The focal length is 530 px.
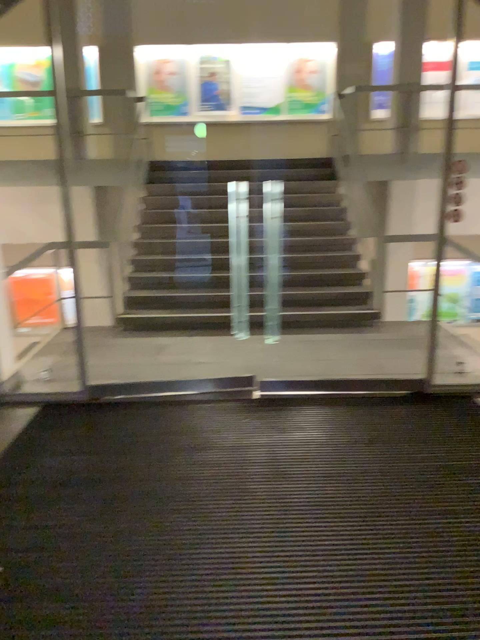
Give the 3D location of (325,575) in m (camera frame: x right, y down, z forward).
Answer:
(0.35, 1.06, 2.16)

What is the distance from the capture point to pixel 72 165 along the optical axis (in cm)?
353

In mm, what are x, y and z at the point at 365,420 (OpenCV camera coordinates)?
(839, 713, 3541)

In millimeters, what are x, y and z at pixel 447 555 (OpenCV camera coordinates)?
(886, 1028, 2258)

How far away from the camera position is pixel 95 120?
139 inches

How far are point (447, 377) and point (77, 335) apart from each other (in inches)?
111

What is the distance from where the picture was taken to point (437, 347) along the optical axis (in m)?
4.67

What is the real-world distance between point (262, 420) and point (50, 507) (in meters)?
1.48

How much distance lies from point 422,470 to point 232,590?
1.33 meters

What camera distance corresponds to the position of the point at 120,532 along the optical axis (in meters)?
2.43

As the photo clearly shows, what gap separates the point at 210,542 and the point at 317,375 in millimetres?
2084

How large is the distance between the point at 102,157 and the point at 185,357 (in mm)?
1866

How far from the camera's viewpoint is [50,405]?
3.82 m

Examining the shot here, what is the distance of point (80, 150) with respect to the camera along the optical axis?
3.52m

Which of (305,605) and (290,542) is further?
(290,542)

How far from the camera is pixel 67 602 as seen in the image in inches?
80.0

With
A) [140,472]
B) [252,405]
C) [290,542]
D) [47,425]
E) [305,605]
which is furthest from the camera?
[252,405]

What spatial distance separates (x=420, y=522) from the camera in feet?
8.11

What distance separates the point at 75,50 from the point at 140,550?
2.95 m

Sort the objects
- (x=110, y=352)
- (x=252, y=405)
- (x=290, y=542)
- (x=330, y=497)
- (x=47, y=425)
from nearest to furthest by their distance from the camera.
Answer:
(x=290, y=542), (x=330, y=497), (x=47, y=425), (x=252, y=405), (x=110, y=352)

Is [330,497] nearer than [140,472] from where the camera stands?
Yes

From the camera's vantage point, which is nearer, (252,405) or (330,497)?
(330,497)

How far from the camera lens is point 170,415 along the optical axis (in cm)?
368
